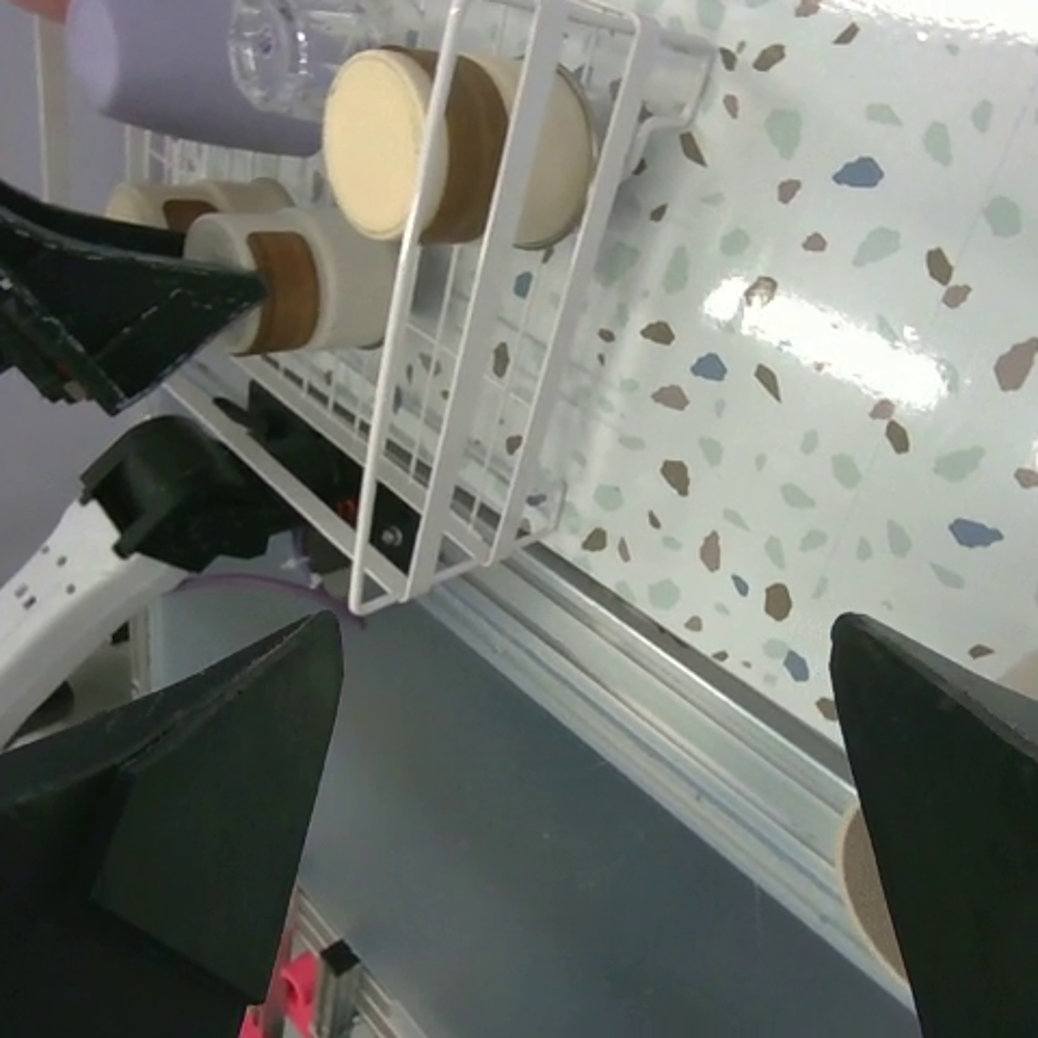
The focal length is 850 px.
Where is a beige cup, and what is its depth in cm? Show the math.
Position in the image: (327, 275)
Opposite edges: (288, 211), (296, 349)
Span in the image = √((296 - 288)² + (349 - 211)²) = 138 px
Real span ≈ 6.6 cm
Distance = focal length · real span / span in the image = 850 · 6.6 / 138 = 40.7 cm
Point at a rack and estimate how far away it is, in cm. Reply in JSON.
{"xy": [461, 351], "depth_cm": 33.4}
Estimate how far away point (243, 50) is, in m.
0.360
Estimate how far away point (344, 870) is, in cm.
75.5
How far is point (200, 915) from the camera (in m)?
0.096
